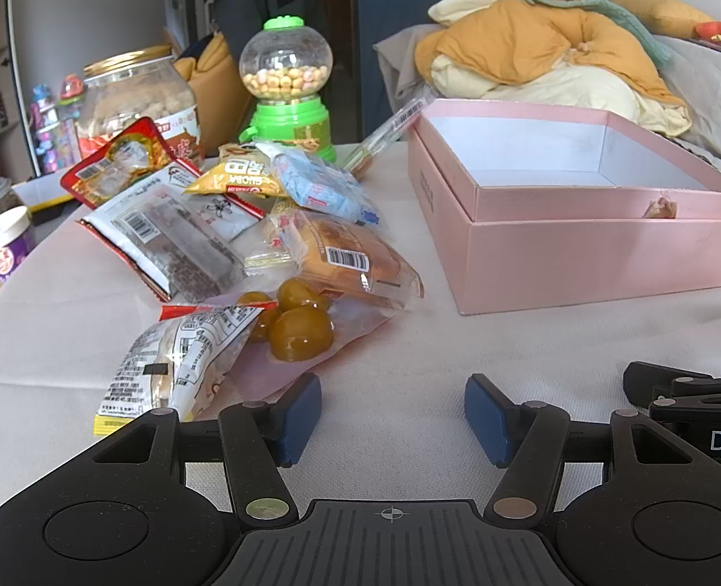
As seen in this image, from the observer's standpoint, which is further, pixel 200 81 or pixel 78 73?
pixel 78 73

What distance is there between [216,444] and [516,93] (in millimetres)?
976

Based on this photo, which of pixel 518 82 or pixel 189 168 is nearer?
pixel 189 168

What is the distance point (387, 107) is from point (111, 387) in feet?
5.099

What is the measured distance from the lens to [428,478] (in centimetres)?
13.1

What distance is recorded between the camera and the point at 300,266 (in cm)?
18.1

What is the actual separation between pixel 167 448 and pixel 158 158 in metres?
0.300

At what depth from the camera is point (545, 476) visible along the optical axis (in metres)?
0.066

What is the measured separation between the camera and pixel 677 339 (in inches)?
6.69

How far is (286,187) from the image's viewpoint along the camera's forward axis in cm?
24.1

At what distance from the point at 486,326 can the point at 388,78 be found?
1.414 m

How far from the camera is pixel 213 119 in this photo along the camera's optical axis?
1363 millimetres

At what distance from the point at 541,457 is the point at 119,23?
4.404 m

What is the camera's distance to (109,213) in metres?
0.226

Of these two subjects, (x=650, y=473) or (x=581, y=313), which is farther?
(x=581, y=313)

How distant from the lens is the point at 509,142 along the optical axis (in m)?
0.333

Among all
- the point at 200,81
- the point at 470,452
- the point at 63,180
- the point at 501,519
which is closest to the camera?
the point at 501,519

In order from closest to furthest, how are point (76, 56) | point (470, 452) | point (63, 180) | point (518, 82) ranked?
point (470, 452) < point (63, 180) < point (518, 82) < point (76, 56)

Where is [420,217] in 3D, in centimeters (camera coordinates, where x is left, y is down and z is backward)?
(-4.1, -5.2, -28.4)

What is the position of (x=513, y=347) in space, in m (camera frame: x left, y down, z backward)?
(-0.068, 0.025, -0.179)

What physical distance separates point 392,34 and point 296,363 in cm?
153.3

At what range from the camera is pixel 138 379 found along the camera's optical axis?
15.0 centimetres

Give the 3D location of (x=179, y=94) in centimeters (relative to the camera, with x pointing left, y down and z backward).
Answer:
(16.1, -17.2, -31.4)
